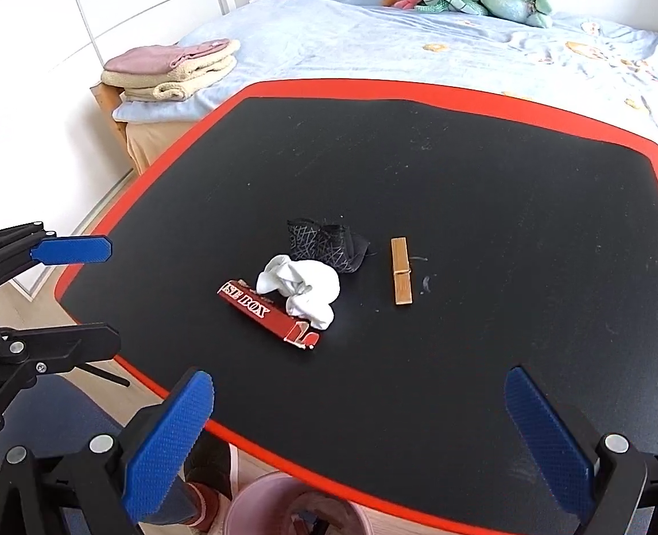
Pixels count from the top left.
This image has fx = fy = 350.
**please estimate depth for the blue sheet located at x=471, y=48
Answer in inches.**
29.1 inches

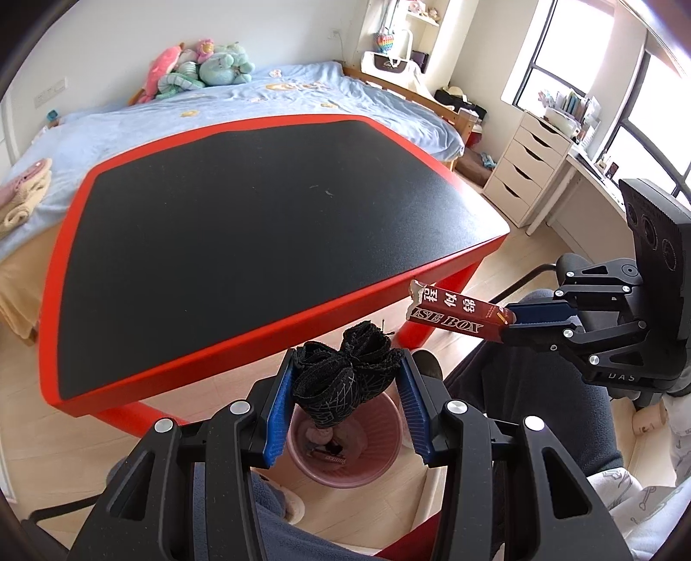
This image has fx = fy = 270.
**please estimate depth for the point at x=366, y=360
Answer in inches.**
4.4 inches

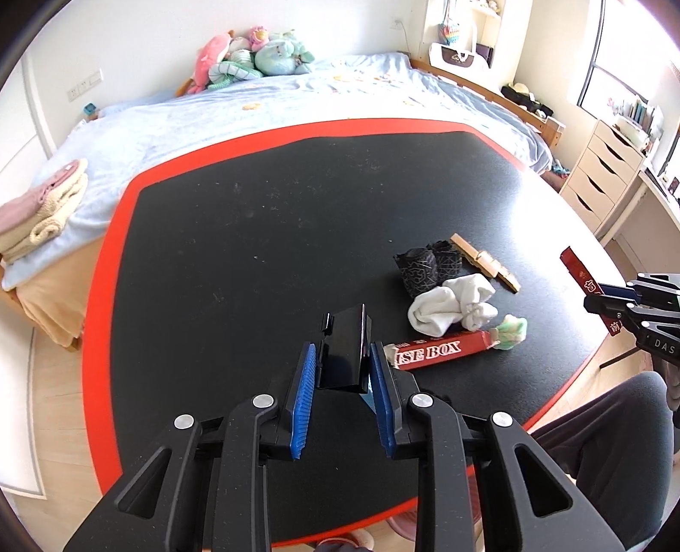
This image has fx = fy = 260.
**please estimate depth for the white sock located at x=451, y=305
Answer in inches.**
7.0 inches

